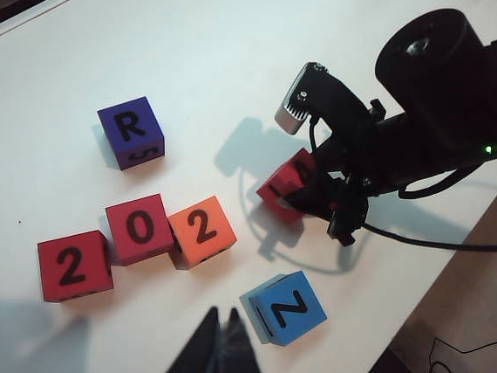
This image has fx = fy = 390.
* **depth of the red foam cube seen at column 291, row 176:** 39.0 cm
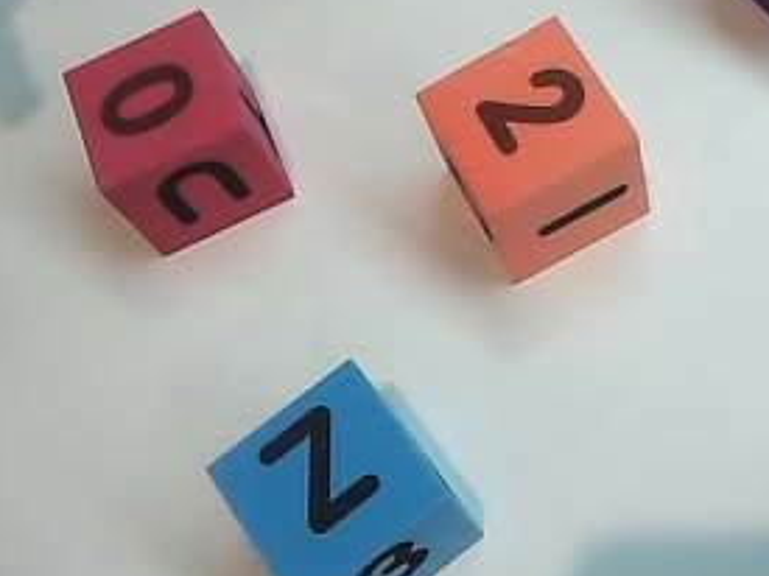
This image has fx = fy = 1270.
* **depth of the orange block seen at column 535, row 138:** 37.1 cm
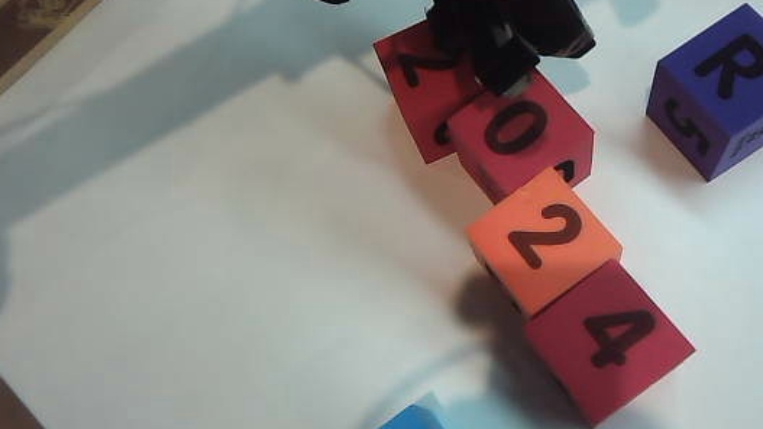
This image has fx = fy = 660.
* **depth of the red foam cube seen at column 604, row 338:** 27.4 cm
